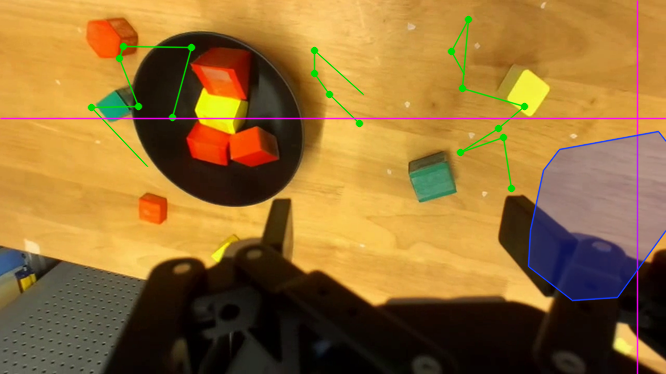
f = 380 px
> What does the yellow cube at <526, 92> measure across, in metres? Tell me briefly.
The yellow cube at <526, 92>: about 0.040 metres.
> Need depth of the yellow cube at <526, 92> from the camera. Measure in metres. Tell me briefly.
Looks like 0.326 metres.
